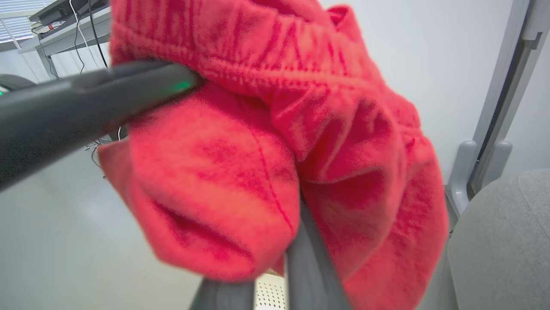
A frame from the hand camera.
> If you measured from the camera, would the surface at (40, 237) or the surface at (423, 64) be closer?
the surface at (423, 64)
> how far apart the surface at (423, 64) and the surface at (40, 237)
157.2 centimetres
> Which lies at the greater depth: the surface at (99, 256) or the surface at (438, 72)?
the surface at (99, 256)
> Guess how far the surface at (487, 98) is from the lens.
48.0 centimetres
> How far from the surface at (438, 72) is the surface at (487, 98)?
13.4 centimetres
